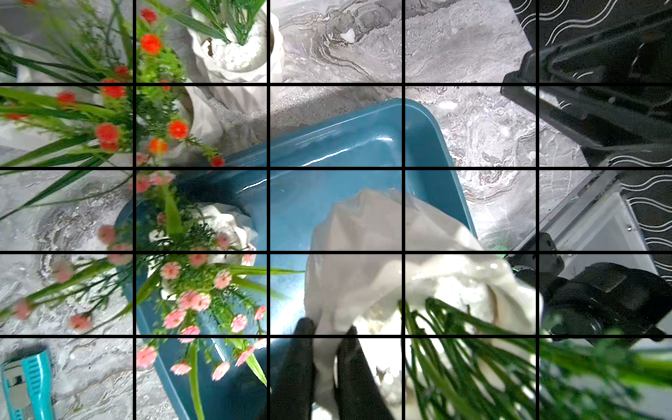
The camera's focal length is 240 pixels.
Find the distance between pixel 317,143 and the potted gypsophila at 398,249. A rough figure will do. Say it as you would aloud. Nine inches.
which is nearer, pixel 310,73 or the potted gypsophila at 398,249 The potted gypsophila at 398,249.
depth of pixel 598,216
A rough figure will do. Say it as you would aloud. Eighteen inches.
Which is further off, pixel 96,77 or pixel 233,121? Pixel 233,121.
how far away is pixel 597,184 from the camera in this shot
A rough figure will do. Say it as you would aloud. Eighteen inches.
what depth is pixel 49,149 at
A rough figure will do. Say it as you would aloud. Six inches.
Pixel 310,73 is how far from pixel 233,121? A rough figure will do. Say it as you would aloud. Five inches.
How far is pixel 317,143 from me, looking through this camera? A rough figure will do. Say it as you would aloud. Eleven inches.
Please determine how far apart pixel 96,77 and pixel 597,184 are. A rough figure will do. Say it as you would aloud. Twenty-eight inches.
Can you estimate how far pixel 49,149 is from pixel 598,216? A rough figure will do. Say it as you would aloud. Twenty-nine inches.
